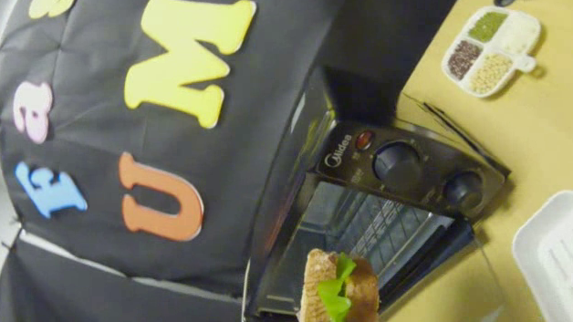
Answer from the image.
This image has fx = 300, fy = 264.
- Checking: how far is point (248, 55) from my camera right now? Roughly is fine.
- About 603 mm.
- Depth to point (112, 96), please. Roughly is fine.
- Roughly 671 mm.
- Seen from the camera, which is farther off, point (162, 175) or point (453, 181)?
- Point (162, 175) sits farther back.
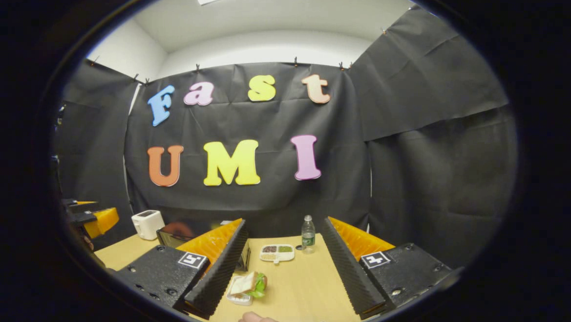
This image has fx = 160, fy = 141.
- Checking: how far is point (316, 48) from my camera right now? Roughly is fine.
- About 1209 mm.
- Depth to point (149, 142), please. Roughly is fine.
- Roughly 770 mm.
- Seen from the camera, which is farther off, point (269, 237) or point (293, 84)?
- Point (293, 84) sits farther back.
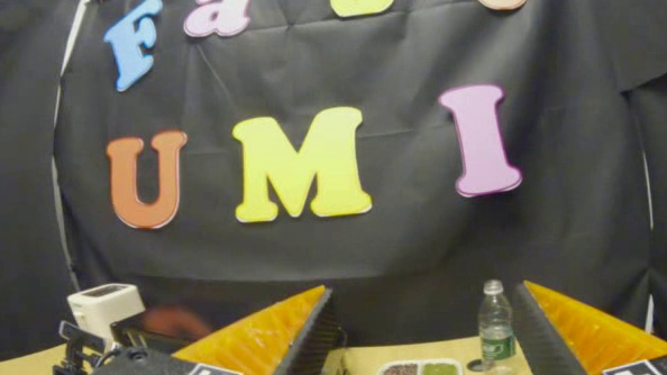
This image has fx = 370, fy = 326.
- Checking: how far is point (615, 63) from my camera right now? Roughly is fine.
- About 718 mm.
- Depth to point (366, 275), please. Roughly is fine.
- Roughly 863 mm.
